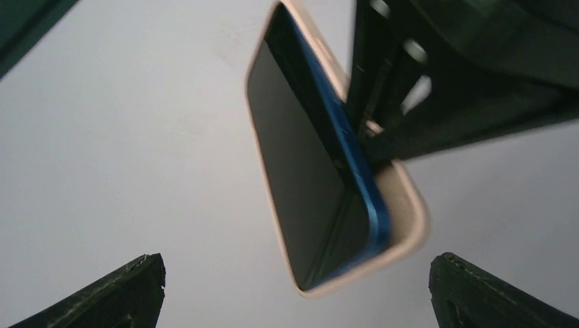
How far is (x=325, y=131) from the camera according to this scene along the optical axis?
0.402ft

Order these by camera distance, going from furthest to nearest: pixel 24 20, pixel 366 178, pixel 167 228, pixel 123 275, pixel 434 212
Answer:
pixel 24 20
pixel 167 228
pixel 434 212
pixel 366 178
pixel 123 275

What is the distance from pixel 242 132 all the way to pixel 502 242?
1.397 ft

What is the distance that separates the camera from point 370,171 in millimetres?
107

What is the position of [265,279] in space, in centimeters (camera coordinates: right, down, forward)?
(-4.0, 18.3, 46.3)

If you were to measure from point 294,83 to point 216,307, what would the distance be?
1.432 ft

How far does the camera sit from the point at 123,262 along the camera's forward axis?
475 millimetres

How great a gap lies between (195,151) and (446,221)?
0.399 meters

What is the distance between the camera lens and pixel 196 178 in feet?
1.534

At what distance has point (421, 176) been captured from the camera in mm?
441

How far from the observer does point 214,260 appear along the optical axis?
468 millimetres

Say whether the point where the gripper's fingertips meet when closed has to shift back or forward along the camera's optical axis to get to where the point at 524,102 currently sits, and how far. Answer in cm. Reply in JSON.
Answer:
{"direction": "back", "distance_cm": 3.8}

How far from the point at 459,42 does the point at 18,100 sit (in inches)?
25.09

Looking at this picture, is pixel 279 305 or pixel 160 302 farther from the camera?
pixel 279 305

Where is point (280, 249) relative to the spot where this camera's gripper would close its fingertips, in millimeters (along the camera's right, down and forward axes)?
(-17, 101, 368)

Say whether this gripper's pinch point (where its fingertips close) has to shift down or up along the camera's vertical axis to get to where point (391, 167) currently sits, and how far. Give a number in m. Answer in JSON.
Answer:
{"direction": "up", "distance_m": 0.033}

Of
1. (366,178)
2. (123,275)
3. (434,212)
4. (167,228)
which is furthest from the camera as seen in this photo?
(167,228)

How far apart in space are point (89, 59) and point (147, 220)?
0.892ft

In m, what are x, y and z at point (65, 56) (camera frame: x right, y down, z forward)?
(-0.361, -0.171, 0.468)

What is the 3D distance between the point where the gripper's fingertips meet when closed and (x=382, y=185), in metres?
0.043

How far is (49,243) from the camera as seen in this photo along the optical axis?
1.571 feet

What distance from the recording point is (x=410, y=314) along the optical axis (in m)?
0.446

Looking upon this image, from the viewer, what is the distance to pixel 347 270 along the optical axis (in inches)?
4.31

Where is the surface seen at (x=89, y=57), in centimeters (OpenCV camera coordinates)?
(-32.2, -16.9, 46.7)

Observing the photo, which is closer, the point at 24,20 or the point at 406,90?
the point at 406,90

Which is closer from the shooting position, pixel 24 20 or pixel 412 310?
pixel 412 310

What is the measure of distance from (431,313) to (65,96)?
0.666 m
